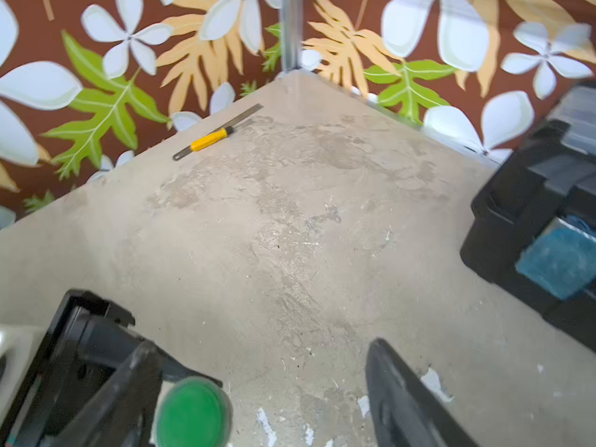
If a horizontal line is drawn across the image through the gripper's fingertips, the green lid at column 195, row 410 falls below it.
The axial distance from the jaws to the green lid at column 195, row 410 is 2 cm.
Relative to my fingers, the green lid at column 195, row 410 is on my left.
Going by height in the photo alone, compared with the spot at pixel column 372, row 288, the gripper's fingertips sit lower.
